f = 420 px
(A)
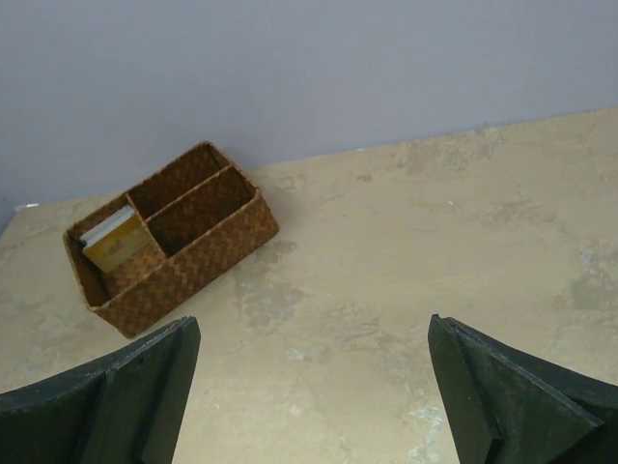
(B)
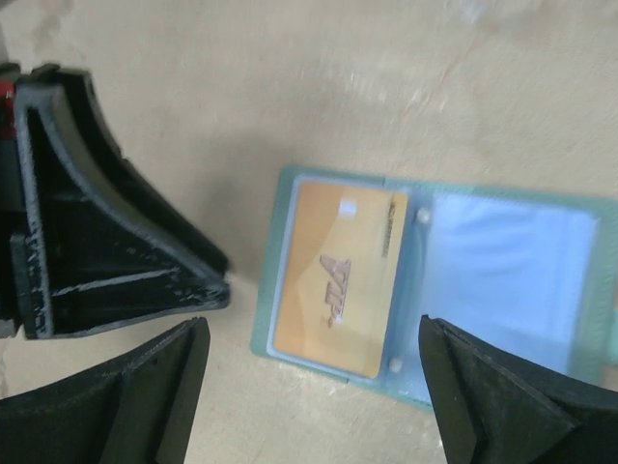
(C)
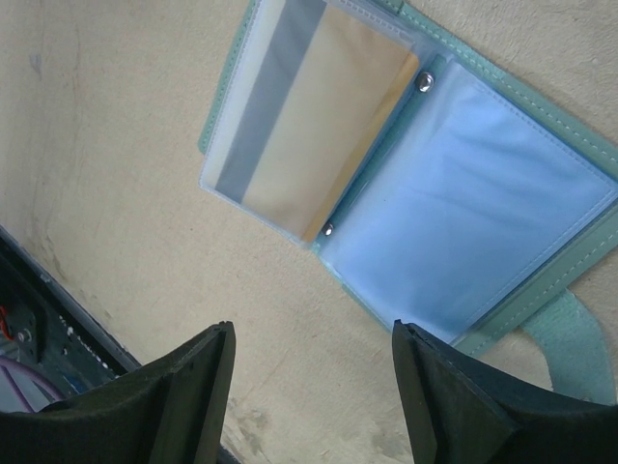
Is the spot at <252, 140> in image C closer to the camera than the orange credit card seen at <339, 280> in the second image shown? Yes.
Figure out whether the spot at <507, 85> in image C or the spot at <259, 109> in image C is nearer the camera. The spot at <507, 85> in image C.
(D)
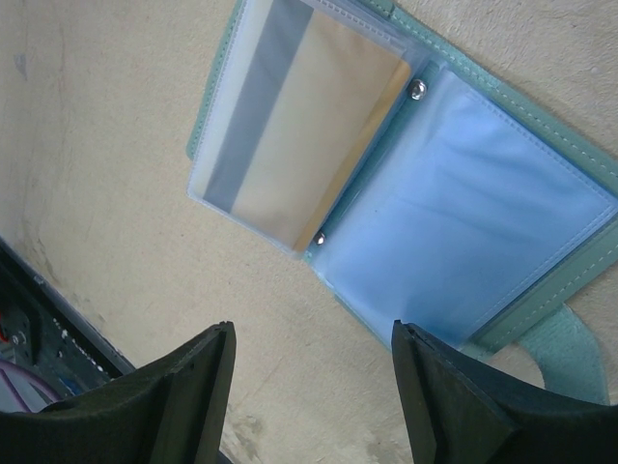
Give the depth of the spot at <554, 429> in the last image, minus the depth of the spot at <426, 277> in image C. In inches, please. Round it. -4 inches.
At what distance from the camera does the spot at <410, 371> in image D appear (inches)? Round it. 5 inches.
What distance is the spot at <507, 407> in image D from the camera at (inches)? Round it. 3 inches.
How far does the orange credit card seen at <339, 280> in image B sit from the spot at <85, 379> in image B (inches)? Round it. 5 inches.
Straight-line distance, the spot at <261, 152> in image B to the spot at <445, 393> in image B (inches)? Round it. 7 inches.
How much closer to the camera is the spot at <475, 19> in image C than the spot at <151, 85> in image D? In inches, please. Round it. 3 inches.
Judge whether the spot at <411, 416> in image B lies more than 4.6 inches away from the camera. Yes.
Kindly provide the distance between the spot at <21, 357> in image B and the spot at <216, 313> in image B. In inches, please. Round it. 8 inches.
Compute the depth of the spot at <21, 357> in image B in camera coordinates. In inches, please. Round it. 13 inches.
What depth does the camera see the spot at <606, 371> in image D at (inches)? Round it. 5 inches.
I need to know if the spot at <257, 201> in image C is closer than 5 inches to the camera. No.
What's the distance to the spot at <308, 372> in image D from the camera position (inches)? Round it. 8 inches.
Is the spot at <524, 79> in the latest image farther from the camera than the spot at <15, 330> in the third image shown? No.
